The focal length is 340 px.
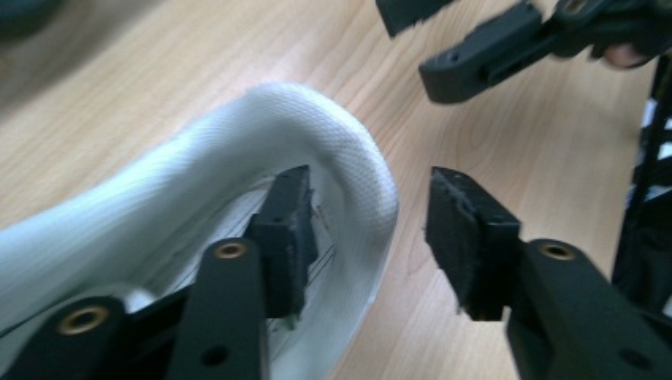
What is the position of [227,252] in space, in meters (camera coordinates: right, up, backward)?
(-0.022, -0.013, -0.071)

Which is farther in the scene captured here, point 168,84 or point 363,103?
point 363,103

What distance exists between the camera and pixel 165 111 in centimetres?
17.4

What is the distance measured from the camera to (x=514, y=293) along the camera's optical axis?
0.075 meters

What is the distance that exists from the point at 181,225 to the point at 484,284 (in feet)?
0.386

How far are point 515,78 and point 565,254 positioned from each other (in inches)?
9.19

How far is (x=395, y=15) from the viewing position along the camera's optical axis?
14.2 cm

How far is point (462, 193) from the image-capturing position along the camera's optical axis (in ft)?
0.291

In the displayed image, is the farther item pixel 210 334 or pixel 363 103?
pixel 363 103

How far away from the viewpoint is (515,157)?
23.5 cm

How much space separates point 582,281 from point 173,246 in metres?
0.139

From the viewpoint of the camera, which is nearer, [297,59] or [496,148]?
[297,59]

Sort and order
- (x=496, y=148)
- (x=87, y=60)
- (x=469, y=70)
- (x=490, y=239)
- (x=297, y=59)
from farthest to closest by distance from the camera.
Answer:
(x=496, y=148) → (x=297, y=59) → (x=87, y=60) → (x=469, y=70) → (x=490, y=239)

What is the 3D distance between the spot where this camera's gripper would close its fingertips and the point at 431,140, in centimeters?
12.3

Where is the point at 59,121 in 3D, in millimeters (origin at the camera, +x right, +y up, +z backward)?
(-127, 32, -158)

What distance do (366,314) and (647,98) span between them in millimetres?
332

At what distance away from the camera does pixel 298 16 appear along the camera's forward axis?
0.713ft

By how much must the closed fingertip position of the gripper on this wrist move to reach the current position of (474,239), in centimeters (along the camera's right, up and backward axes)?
(2.1, -0.5, 3.6)

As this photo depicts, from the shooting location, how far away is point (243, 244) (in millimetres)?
72

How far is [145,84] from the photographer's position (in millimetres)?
175

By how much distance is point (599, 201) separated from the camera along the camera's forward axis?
0.812ft

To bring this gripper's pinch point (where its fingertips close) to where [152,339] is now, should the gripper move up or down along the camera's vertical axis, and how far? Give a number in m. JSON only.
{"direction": "down", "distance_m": 0.021}

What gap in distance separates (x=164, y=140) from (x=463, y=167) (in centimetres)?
17.4

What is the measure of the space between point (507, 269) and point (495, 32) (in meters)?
0.082

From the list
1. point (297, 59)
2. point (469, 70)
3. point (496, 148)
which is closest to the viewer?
point (469, 70)

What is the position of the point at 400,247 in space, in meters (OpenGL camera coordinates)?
(0.036, -0.032, -0.188)

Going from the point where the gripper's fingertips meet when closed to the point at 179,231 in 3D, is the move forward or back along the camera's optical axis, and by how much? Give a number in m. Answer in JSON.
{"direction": "forward", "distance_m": 0.031}
